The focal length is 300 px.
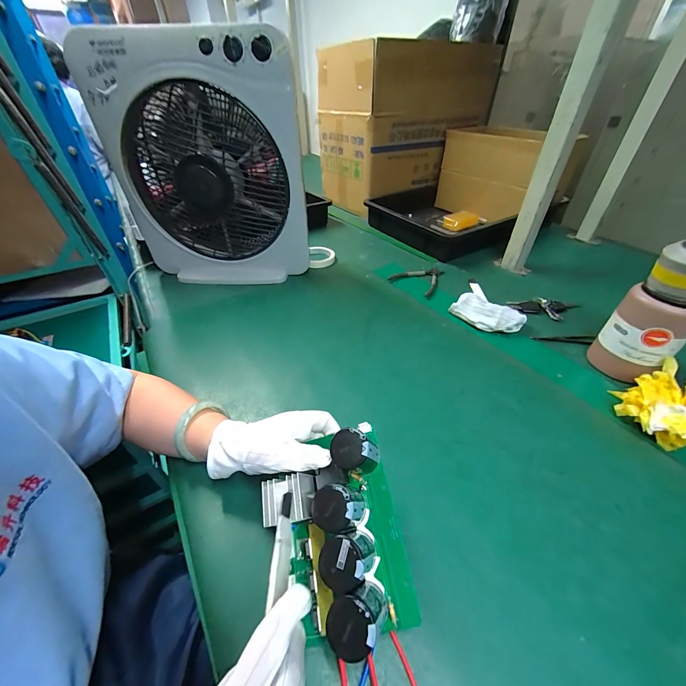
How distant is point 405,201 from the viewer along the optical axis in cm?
114.1

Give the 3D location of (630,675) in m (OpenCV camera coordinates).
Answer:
(0.224, 0.259, 0.234)

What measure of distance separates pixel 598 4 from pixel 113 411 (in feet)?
3.22

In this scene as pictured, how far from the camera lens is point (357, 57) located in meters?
0.75

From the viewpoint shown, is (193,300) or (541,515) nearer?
(541,515)

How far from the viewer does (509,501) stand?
33.9 cm

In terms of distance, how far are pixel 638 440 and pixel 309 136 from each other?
207.5 cm

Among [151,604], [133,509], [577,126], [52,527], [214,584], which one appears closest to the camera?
[52,527]

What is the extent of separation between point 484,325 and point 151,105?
2.322 feet

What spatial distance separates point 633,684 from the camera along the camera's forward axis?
230 mm

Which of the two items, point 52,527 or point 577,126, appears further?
point 577,126

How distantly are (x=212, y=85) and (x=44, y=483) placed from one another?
59.1 cm

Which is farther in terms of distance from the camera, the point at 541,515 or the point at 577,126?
the point at 577,126

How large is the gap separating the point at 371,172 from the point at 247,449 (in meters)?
0.92

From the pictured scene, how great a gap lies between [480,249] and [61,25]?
0.91 meters

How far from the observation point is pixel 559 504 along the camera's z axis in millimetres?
334

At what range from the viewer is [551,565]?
0.29m

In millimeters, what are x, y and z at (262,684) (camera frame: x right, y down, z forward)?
(-42, 178, 156)

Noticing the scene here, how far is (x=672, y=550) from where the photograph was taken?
29.8 centimetres

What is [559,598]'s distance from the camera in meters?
0.27

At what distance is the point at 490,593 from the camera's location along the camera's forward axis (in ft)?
0.91

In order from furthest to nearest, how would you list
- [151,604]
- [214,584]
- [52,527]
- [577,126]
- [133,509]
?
[133,509] > [577,126] > [151,604] > [214,584] > [52,527]

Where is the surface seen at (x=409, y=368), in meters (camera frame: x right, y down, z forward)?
(0.110, 0.042, 0.493)
